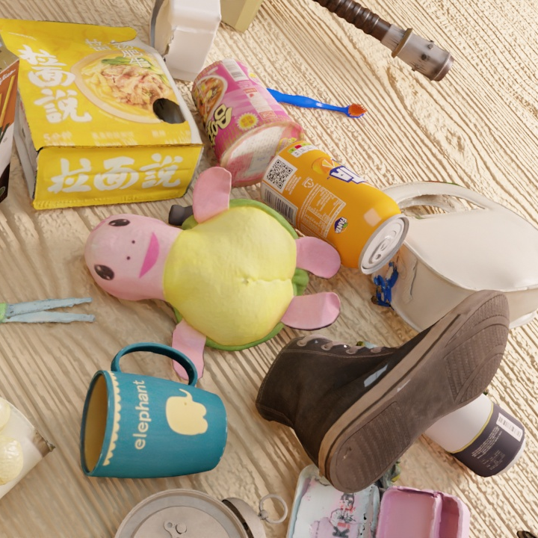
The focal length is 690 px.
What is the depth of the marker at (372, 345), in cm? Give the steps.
Opposite edges: (357, 341), (488, 391)
Real span across the line of sight ≈ 14.2 cm
Apparent span = √((488 − 357)² + (391 − 341)²) = 140 px
Distance = focal length × real span / apparent span = 690 × 14.2 / 140 = 70.0 cm
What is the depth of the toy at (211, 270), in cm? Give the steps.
Opposite edges: (86, 243), (338, 314)
Real span across the line of sight ≈ 23.9 cm
Apparent span = √((338 − 86)² + (314 − 243)²) = 262 px
Distance = focal length × real span / apparent span = 690 × 23.9 / 262 = 62.9 cm
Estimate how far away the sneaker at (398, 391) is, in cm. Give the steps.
Opposite edges: (305, 452), (501, 292)
Real span across the line of sight ≈ 22.2 cm
Apparent span = √((501 − 305)² + (452 − 292)²) = 253 px
Distance = focal length × real span / apparent span = 690 × 22.2 / 253 = 60.5 cm
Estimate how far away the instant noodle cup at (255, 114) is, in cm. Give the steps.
Opposite edges: (196, 76), (270, 160)
Real span across the line of sight ≈ 11.9 cm
Apparent span = √((270 − 196)² + (160 − 76)²) = 112 px
Distance = focal length × real span / apparent span = 690 × 11.9 / 112 = 73.3 cm
